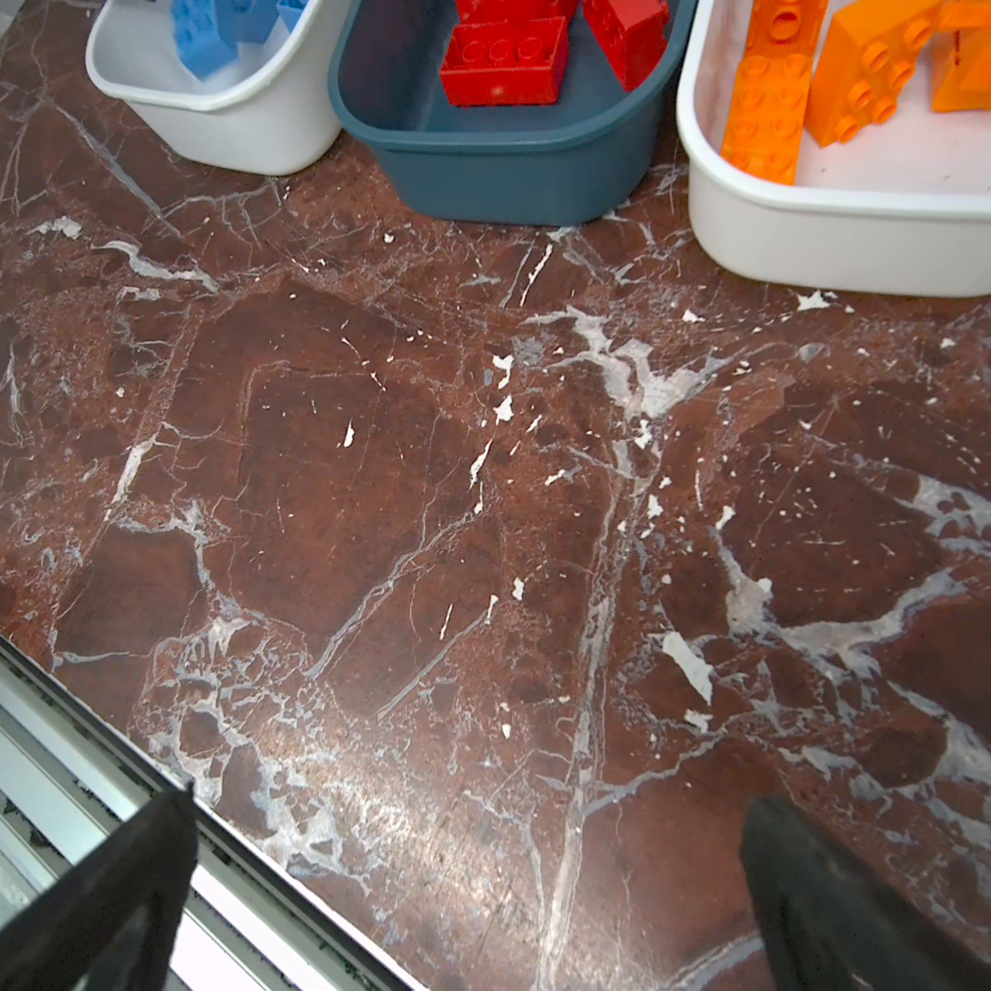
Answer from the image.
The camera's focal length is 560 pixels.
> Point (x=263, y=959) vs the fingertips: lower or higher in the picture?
lower
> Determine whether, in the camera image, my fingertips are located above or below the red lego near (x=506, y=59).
below
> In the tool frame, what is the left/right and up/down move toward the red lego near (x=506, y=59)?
right 29 millimetres, then up 150 millimetres
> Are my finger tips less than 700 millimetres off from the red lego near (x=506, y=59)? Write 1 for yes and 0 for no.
1
